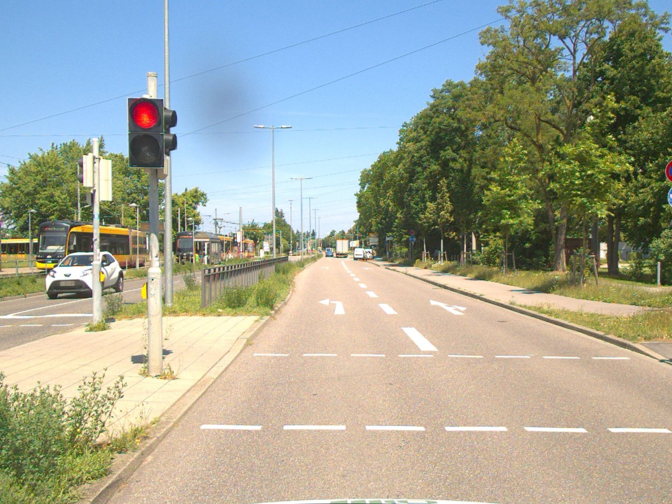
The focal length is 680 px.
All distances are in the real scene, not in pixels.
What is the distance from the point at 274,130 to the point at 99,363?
113 ft

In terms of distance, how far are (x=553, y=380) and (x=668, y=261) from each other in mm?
21468

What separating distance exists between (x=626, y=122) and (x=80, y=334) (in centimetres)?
3391

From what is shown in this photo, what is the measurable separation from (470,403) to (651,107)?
34.6 meters

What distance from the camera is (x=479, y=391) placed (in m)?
7.22

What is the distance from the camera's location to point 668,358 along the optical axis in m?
9.59

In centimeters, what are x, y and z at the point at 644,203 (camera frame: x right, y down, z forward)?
(1429, -213, 3116)

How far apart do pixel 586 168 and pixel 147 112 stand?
1669 cm

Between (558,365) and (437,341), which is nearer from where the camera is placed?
(558,365)

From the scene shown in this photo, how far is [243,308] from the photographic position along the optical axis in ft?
49.4

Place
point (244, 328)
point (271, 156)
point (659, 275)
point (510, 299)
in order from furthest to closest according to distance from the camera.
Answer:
point (271, 156)
point (659, 275)
point (510, 299)
point (244, 328)

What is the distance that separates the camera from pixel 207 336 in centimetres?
1103

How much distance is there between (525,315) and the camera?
52.5 ft

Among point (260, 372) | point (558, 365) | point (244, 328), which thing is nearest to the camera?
point (260, 372)

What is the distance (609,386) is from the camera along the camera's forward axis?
7.62 meters

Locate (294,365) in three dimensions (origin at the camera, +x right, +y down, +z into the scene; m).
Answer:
(-0.54, 1.40, 8.80)

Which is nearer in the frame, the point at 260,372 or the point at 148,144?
the point at 148,144

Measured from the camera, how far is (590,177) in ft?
70.5

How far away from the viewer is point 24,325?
14.5 metres

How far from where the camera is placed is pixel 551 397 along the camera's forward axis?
7.05 m

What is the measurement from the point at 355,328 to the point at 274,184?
29467 millimetres

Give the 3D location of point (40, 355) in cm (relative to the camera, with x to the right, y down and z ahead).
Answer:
(-392, 131, 907)

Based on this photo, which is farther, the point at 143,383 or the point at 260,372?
the point at 260,372
